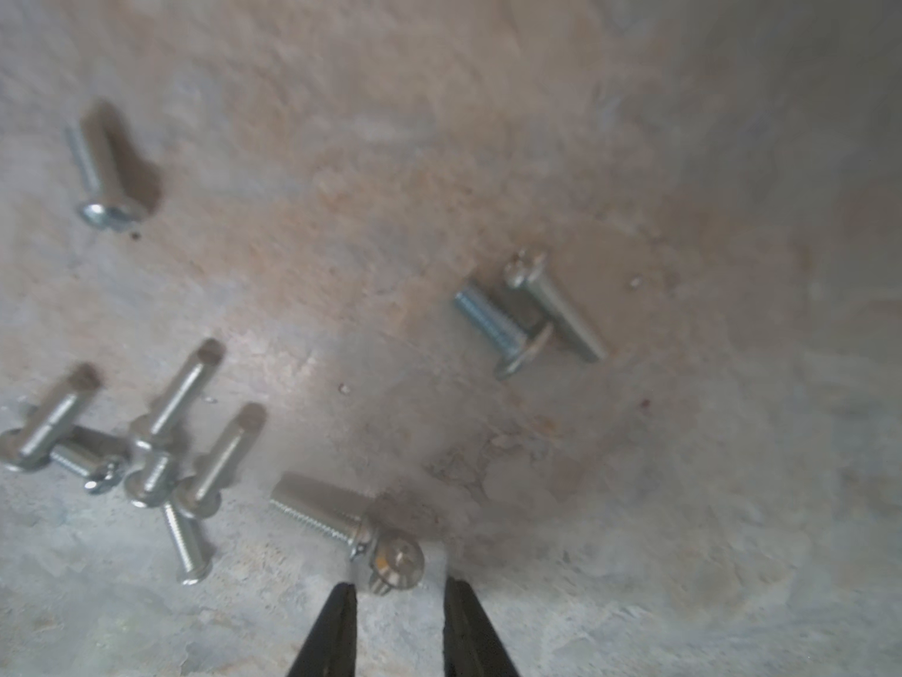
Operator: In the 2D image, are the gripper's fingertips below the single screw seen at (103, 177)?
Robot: Yes.
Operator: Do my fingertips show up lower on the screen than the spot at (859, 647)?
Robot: No.
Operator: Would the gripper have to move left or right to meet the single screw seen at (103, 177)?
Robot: Looks like left.
